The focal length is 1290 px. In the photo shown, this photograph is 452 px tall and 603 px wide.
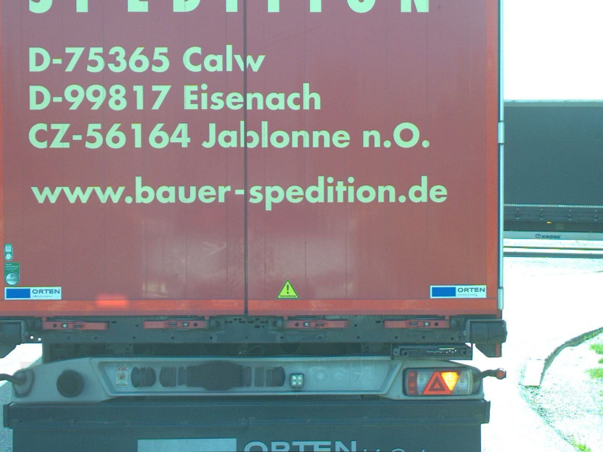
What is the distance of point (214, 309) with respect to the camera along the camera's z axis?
20.7 ft

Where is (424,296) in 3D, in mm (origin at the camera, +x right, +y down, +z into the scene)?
(629, 358, 6635)

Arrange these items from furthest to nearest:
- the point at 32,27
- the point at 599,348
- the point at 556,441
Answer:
the point at 599,348 > the point at 556,441 > the point at 32,27

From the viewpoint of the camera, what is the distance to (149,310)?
6.28 m

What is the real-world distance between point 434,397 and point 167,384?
4.42ft

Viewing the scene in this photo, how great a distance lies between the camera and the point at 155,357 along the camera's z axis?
7.00 m

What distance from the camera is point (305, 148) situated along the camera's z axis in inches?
255

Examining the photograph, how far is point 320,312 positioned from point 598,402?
15.4 ft

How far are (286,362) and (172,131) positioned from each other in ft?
8.68

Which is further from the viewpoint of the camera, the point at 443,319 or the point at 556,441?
the point at 556,441

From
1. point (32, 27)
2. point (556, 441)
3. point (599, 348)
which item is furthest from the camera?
point (599, 348)

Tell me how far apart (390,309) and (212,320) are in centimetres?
90

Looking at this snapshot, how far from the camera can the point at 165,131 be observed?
252 inches

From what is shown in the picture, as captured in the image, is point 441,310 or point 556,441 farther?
point 556,441

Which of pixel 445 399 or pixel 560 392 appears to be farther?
pixel 560 392

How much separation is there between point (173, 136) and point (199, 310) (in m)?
0.86

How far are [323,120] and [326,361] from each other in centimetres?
255

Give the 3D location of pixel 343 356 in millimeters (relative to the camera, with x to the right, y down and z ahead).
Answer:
(280, 858, 8517)

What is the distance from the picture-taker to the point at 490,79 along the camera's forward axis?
6.12 meters

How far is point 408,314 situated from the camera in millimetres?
6313

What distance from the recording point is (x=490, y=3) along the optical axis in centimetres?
609

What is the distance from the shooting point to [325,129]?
633 centimetres

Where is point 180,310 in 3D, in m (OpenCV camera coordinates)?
(-0.59, 0.41, 6.31)
